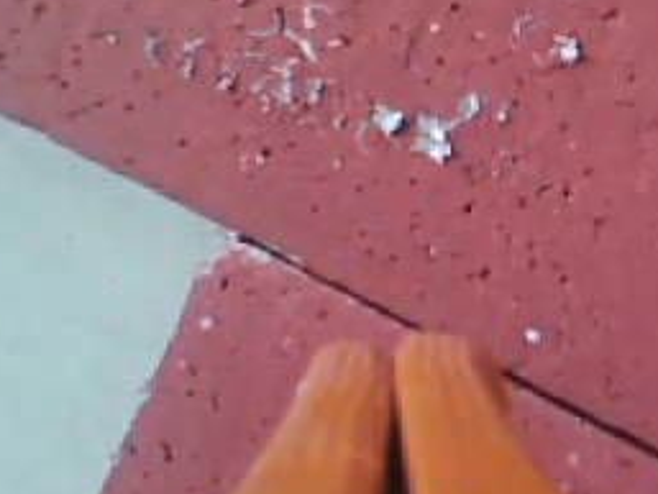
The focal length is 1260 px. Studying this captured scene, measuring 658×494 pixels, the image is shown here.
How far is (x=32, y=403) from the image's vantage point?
274 mm

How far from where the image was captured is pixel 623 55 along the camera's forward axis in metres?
0.186

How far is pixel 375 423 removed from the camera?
99 mm

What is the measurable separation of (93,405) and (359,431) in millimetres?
181

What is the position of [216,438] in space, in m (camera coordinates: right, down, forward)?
(-0.018, 0.030, 0.209)

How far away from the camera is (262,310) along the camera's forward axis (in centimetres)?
20.5

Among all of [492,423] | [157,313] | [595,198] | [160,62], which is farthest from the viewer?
[157,313]

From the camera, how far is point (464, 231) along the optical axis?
195 millimetres

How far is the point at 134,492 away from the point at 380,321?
0.050 m

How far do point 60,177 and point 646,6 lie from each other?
13.6cm

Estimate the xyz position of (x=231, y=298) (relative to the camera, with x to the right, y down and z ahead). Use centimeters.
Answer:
(-1.6, 0.8, 20.6)

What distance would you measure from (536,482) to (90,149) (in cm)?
13.8

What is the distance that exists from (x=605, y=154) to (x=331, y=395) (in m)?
0.098

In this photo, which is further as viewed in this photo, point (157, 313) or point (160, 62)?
point (157, 313)

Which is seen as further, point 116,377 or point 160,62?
point 116,377

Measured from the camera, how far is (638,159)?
18.6 cm

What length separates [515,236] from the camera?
19.3 cm

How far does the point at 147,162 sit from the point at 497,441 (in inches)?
4.94

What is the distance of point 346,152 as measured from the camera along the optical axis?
20.0 cm

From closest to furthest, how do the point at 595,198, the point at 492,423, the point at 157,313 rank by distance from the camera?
the point at 492,423, the point at 595,198, the point at 157,313

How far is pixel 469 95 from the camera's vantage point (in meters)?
0.193

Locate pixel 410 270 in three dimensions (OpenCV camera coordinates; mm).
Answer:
(13, 4, 198)

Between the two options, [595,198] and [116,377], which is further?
[116,377]
